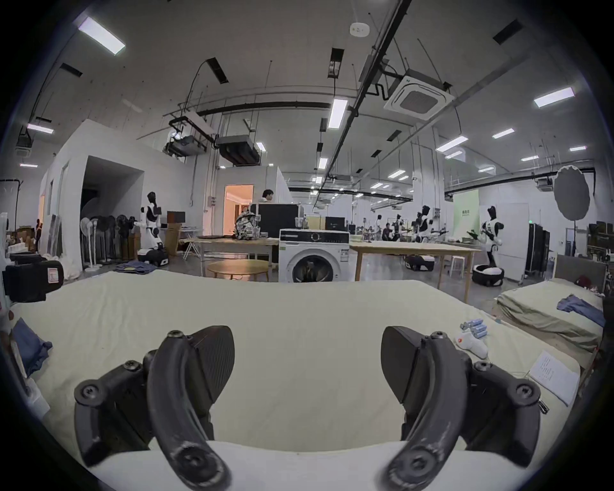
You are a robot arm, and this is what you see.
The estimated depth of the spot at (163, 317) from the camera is 17.7 inches.
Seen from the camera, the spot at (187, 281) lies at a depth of 33.6 inches.
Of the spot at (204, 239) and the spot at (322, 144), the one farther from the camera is the spot at (322, 144).
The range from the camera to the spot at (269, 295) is 31.1 inches.
